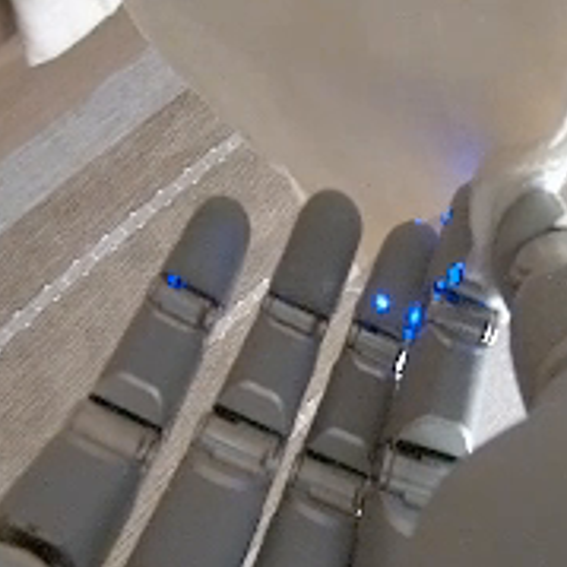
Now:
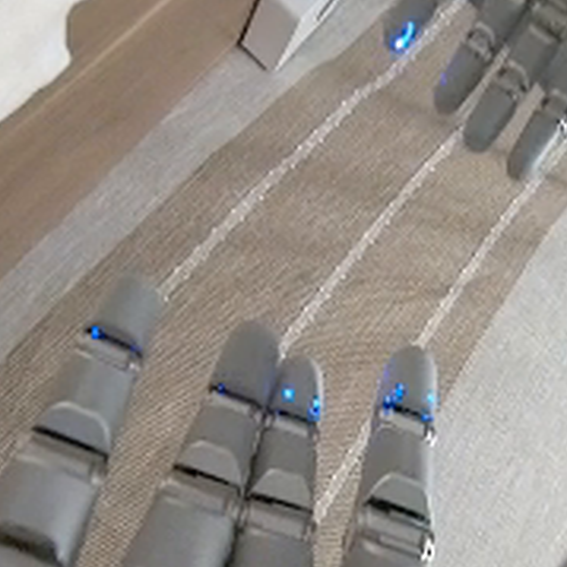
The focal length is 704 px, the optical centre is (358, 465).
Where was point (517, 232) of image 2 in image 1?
out of view
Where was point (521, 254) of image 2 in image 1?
out of view
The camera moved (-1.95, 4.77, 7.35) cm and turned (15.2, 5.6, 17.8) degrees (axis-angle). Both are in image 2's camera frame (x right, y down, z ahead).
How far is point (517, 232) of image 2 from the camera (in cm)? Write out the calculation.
In image 1: out of view, so can't triangulate
Estimated depth ≈ 87.2 cm
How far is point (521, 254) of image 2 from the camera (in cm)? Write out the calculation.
In image 1: out of view, so can't triangulate
Estimated depth ≈ 86.2 cm
